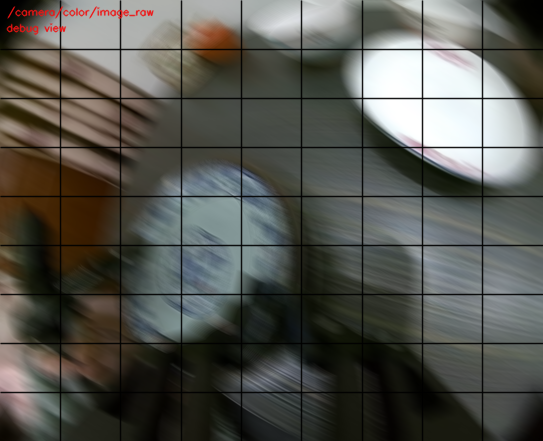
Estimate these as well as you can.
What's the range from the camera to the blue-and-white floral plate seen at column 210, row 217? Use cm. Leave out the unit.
18.2
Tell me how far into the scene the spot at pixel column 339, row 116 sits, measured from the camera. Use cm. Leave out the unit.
16.2
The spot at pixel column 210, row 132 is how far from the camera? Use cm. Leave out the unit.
25.3
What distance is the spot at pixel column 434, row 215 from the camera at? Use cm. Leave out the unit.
11.1
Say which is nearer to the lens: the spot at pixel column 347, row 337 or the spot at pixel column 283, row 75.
spot at pixel column 347, row 337
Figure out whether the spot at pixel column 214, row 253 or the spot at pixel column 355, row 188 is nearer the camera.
spot at pixel column 355, row 188
